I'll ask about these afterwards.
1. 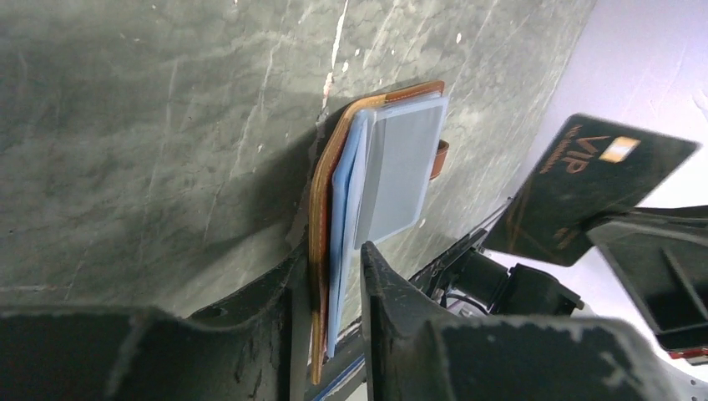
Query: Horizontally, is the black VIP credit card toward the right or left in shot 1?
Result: Right
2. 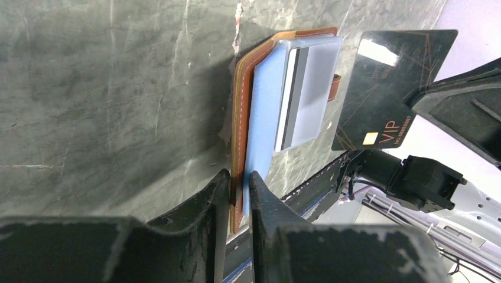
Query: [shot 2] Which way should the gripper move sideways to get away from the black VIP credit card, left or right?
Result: Left
